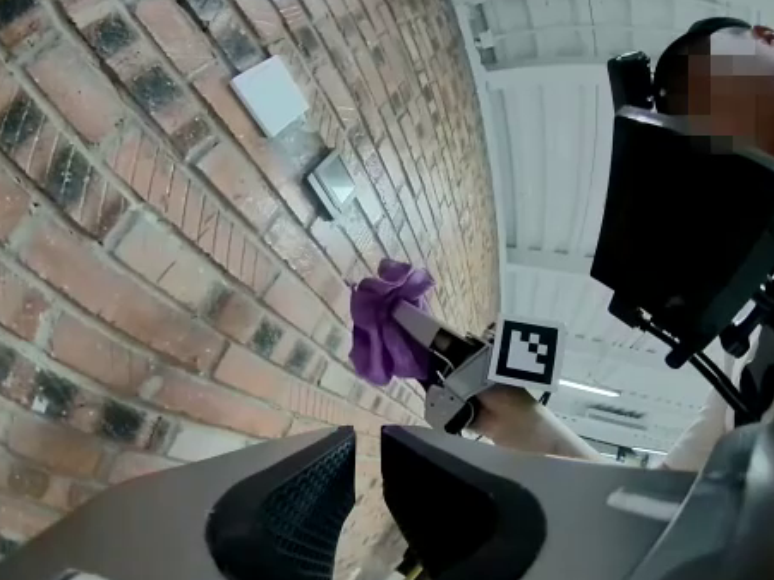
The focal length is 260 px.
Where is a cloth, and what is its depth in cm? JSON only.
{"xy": [383, 356], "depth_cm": 29.5}
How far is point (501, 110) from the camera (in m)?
1.251
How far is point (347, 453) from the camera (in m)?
0.095
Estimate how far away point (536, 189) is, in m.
1.536
